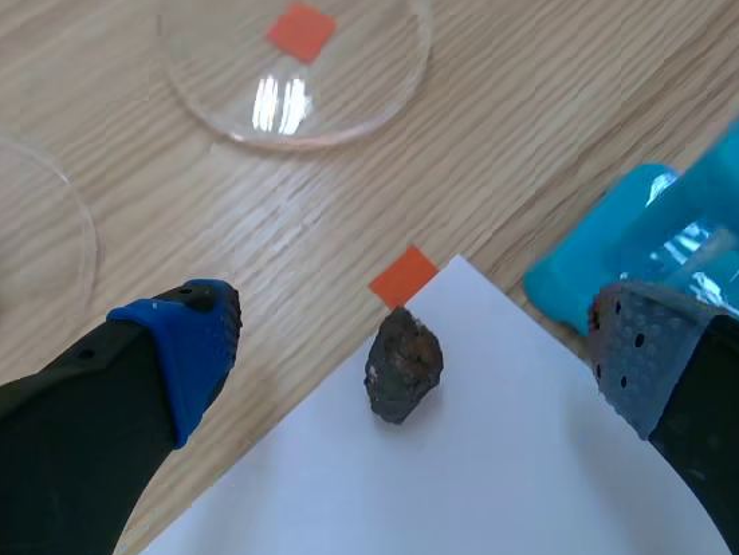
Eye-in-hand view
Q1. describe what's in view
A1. A gripper with one blue and one greyish fingertip is over a dark rough rock on white paper, with orange squares, clear round dishes and a teal object on a wood-grain surface.

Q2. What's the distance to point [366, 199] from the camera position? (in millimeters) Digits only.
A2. 163

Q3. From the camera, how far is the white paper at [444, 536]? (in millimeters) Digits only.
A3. 128

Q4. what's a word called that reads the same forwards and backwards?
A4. It's called a palindrome.

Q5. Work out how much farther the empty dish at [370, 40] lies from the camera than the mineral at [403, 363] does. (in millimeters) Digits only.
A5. 60

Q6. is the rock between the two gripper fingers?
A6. Yes, it's between them.

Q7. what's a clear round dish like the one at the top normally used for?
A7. It's normally used to hold small samples or other small items.

